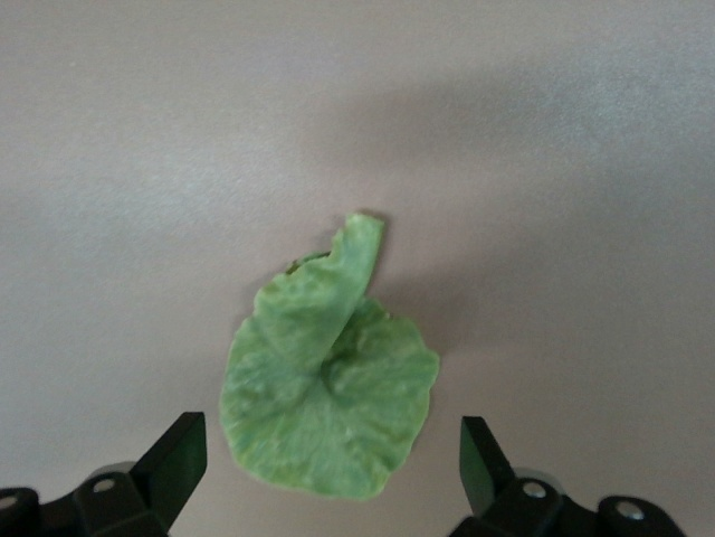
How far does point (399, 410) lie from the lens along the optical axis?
217 mm

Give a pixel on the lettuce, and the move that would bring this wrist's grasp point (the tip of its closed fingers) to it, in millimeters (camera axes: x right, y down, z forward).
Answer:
(326, 380), offset (-7, -9, 52)

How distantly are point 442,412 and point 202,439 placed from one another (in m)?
0.123

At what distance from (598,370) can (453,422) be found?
7.7 centimetres

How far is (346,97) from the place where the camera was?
0.185 m

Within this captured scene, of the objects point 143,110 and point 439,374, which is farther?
point 439,374

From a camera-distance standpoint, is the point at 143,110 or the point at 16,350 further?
the point at 16,350

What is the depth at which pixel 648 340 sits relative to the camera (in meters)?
0.211

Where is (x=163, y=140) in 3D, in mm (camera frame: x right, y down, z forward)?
(-88, -59, 191)

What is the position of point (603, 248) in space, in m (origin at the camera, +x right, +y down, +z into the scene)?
(0.113, -0.011, 0.200)

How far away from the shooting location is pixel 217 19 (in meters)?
0.178

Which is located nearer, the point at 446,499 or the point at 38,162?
the point at 38,162

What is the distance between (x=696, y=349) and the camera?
21.2 cm

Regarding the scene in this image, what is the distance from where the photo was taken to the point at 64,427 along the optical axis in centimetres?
22.9

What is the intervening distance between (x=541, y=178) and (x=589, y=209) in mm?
27

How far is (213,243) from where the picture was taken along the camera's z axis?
203 mm

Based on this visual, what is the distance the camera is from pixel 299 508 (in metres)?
0.241

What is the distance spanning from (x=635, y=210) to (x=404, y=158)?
108mm
